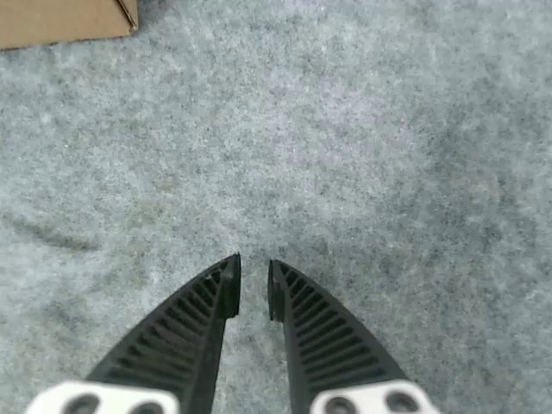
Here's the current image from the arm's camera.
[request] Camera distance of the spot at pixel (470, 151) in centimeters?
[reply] 15.0
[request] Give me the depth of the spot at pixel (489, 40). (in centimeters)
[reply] 15.7
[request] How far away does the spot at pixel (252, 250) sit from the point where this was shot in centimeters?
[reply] 14.6
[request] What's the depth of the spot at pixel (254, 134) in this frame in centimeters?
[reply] 15.4
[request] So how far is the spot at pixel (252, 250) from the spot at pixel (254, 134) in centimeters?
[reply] 4.6
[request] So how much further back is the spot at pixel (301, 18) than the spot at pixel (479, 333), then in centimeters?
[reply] 2.3
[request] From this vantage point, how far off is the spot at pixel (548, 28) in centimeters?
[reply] 15.7
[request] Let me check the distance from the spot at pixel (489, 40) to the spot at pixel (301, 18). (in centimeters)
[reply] 7.6
